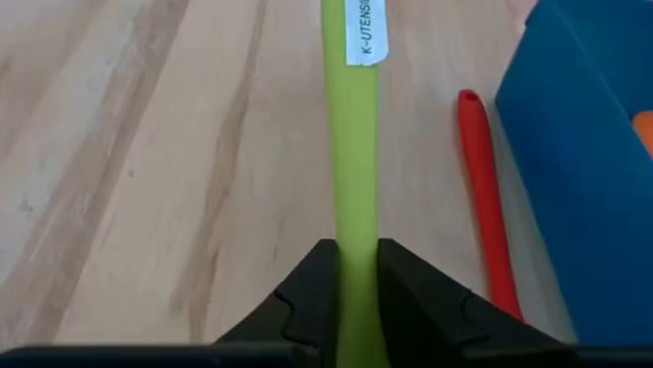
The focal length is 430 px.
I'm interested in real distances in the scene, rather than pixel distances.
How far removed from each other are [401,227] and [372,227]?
95 millimetres

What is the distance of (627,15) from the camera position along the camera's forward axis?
0.785 ft

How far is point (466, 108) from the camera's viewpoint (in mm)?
246

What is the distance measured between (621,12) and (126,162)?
0.876 feet

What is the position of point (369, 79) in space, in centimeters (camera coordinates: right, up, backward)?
(1.2, 2.9, -11.8)

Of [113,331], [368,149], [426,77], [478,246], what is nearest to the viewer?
[368,149]

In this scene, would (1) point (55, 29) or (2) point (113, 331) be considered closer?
(2) point (113, 331)

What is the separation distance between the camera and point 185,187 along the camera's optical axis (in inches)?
7.25

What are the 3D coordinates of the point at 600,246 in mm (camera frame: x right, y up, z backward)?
(106, -24, -168)

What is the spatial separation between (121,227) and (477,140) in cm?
17.8

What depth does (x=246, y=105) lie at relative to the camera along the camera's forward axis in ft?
0.726

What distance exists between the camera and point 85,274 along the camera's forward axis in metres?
0.153

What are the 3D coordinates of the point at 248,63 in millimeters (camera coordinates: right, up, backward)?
(-44, 68, -242)

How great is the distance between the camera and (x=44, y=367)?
34 millimetres

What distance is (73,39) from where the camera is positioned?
0.225m

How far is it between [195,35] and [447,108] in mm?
153

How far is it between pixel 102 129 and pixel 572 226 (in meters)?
0.211

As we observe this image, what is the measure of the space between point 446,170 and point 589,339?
9.5 centimetres

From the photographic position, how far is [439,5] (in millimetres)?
327

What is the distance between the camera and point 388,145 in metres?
0.225

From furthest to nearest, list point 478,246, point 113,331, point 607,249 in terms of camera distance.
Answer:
point 478,246, point 607,249, point 113,331

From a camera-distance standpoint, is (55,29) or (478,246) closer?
(478,246)

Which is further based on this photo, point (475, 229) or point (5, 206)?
point (475, 229)
